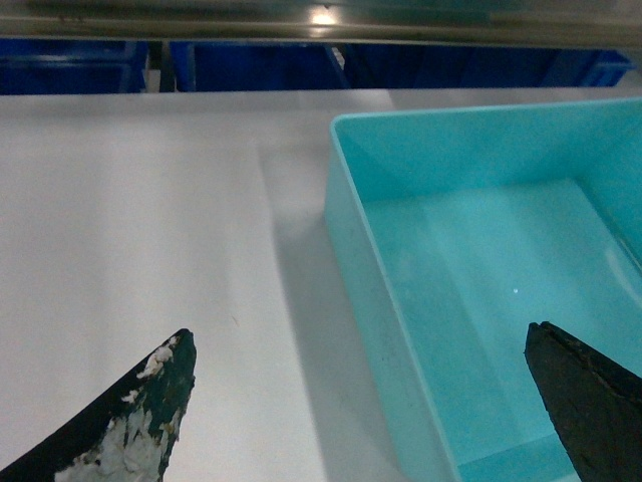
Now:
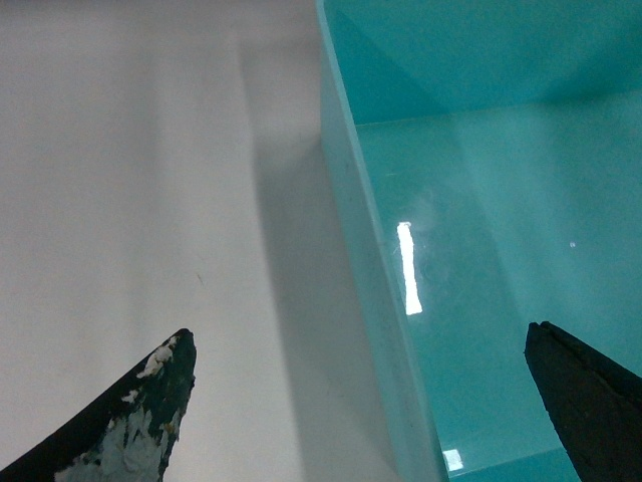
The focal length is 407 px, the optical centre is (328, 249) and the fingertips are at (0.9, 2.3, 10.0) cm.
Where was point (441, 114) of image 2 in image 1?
[410, 197]
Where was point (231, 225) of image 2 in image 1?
[257, 280]
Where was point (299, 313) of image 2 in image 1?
[314, 347]
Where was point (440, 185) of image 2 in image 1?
[414, 247]
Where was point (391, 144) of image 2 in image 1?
[377, 217]
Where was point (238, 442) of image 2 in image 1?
[267, 451]
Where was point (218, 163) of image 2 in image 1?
[245, 233]
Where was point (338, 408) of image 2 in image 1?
[349, 420]
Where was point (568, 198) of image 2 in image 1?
[509, 255]
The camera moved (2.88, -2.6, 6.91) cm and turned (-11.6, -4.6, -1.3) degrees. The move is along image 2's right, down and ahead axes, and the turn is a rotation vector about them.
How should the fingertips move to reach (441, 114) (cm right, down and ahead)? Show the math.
In image 1: (410, 197)
Lens distortion: small
Corrected for the turn = (410, 197) rotated by (11.6, 4.6, 1.3) degrees = (452, 110)
Disparity in x = 452 − 441 = 11 px
Pixels from centre = 452 − 328 = 124 px
Depth = (focal length × move right − pixels from centre × move ahead) ÷ disparity = (407 × 2.88 − 124 × 6.91) ÷ 11 = (1172.16 − 856.84) ÷ 11 = 315.32 ÷ 11 = 28.7 cm
Right of the camera = (x − centre x) × depth ÷ focal length = (441 − 328) × 28.7 ÷ 407 = 8.0 cm
Down from the camera = (y − centre y) × depth ÷ focal length = (114 − 249) × 28.7 ÷ 407 = -9.5 cm
Offset = (right, down, depth) − fingertips = (8.0, -9.5, 28.7) − (0.9, 2.3, 10.0) = (7.1, -11.8, 18.7) cm
Between the fingers? no
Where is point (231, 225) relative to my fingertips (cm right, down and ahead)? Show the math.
In image 1: (257, 280)
Lens distortion: small
Corrected for the turn = (257, 280) rotated by (11.6, 4.6, 1.3) degrees = (290, 196)
Disparity in x = 290 − 231 = 59 px
Pixels from centre = 290 − 328 = -38 px
Depth = (focal length × move right − pixels from centre × move ahead) ÷ disparity = (407 × 2.88 − (-38) × 6.91) ÷ 59 = (1172.16 − (-262.58)) ÷ 59 = 1434.74 ÷ 59 = 24.3 cm
Right of the camera = (x − centre x) × depth ÷ focal length = (231 − 328) × 24.3 ÷ 407 = -5.8 cm
Down from the camera = (y − centre y) × depth ÷ focal length = (225 − 249) × 24.3 ÷ 407 = -1.4 cm
Offset = (right, down, depth) − fingertips = (-5.8, -1.4, 24.3) − (0.9, 2.3, 10.0) = (-6.7, -3.7, 14.3) cm
Between the fingers? no
